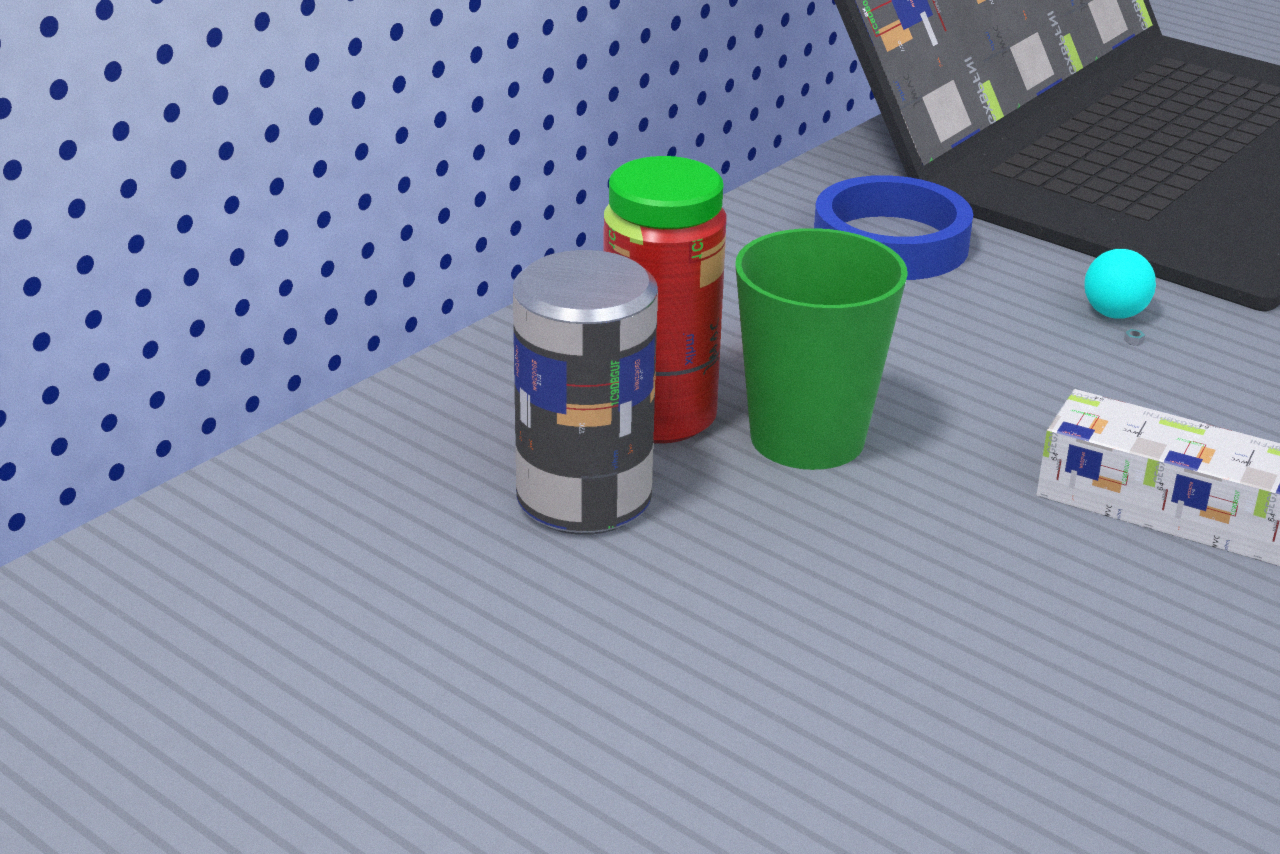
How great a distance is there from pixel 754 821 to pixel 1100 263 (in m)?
0.470

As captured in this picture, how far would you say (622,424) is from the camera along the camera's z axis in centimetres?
87.6

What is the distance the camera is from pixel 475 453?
3.169 ft

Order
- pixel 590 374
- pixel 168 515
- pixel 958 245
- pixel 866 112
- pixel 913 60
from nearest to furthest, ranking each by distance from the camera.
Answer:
1. pixel 590 374
2. pixel 168 515
3. pixel 958 245
4. pixel 913 60
5. pixel 866 112

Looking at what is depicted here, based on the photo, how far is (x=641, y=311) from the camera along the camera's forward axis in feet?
2.798

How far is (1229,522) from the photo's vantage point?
0.899 meters

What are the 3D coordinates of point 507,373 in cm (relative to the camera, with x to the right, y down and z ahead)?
(-7.2, -2.9, 103.3)

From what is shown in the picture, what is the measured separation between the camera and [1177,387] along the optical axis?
1.035 meters

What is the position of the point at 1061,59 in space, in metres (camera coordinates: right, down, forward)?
(0.299, -0.261, 1.355)

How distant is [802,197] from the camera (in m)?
1.228

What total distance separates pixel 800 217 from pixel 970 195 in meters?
0.109

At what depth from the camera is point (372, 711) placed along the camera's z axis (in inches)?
31.41

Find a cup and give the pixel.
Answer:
[815, 345]

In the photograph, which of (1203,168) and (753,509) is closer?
(753,509)

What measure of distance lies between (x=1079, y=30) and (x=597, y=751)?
2.636ft

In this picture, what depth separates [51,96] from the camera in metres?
1.041

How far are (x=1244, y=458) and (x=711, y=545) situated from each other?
0.839 feet

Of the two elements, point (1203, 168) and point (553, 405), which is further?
point (1203, 168)
